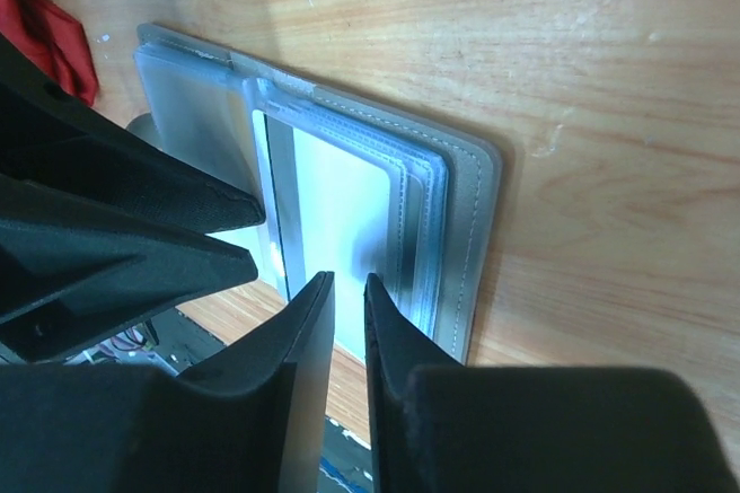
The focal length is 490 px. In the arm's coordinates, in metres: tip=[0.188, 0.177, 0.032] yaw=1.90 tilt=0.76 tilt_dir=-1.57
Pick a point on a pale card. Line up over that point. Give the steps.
Pale card: at (343, 199)
Spot straight below the gripper: (366, 268)
Error right in the picture ≈ -0.008 m
Error up in the picture ≈ 0.022 m
Picture right, in the arm's axes = (cos(yaw), sin(yaw)) = (cos(1.90), sin(1.90)) = (-0.323, 0.946)
Picture up, in the arm's axes = (-sin(yaw), cos(yaw)) = (-0.946, -0.323)
Move = error right × picture right + error up × picture up = -0.008 × (-0.323, 0.946) + 0.022 × (-0.946, -0.323) = (-0.018, -0.015) m
Target = tip + move = (0.188, 0.177) + (-0.018, -0.015) = (0.170, 0.162) m
Distance to move = √((-0.018)² + (-0.015)²) = 0.023 m
Lined up to begin with (within 0.02 m)? 0.023 ≥ 0.02, so no
